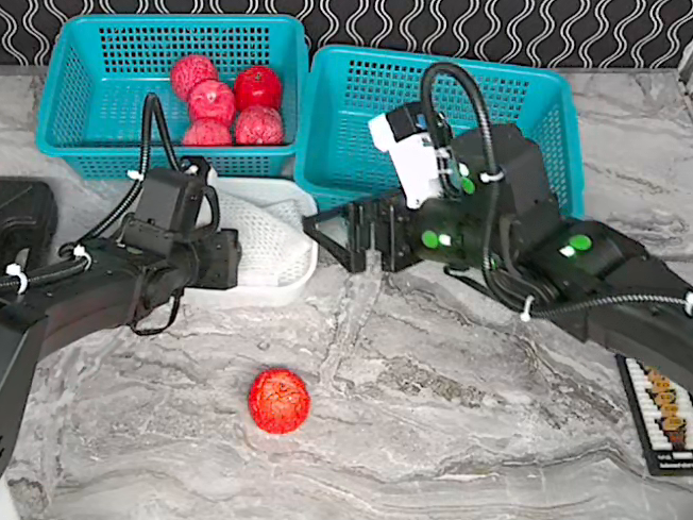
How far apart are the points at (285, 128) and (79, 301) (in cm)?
54.9
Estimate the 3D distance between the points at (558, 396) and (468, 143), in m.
0.428
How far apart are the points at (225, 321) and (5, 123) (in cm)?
46.3
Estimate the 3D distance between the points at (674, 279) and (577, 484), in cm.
38.9
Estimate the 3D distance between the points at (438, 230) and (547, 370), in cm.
35.7
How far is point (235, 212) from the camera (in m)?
0.962
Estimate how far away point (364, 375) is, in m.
0.926
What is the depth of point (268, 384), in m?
0.852
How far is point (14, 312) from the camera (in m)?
0.515
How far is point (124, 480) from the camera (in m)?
0.852
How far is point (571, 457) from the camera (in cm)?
86.4
